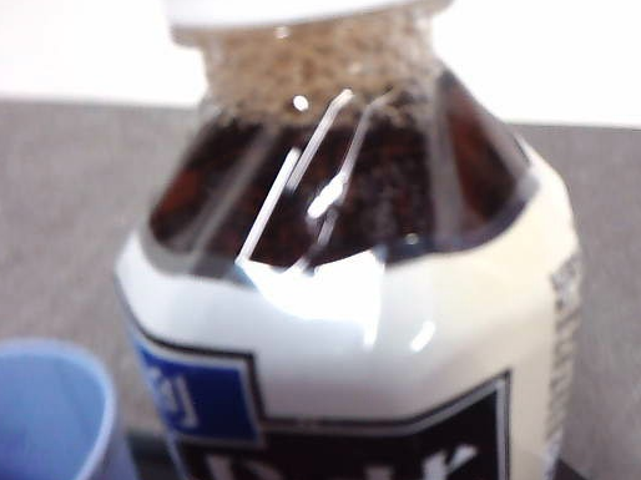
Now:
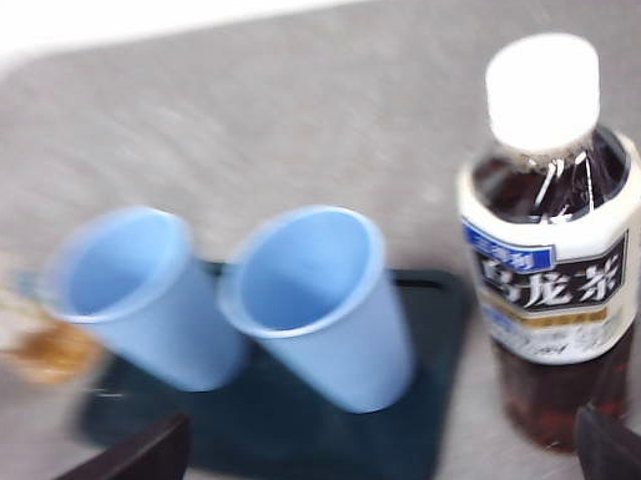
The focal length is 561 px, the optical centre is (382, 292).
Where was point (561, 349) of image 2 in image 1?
out of view
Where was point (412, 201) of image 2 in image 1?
hidden
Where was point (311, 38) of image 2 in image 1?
[155, 150]
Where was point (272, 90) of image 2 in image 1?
[89, 194]
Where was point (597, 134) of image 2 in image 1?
moved
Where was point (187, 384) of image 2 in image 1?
out of view
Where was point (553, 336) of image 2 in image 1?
out of view
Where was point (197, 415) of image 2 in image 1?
out of view
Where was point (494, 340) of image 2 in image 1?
out of view
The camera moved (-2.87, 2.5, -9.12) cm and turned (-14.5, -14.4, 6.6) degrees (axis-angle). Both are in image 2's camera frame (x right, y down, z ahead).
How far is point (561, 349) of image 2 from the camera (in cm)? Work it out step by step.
Match in image 1: out of view, so can't triangulate
Depth ≈ 21.6 cm
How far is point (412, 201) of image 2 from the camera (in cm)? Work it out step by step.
Match in image 1: hidden, so can't triangulate
Depth ≈ 45.2 cm
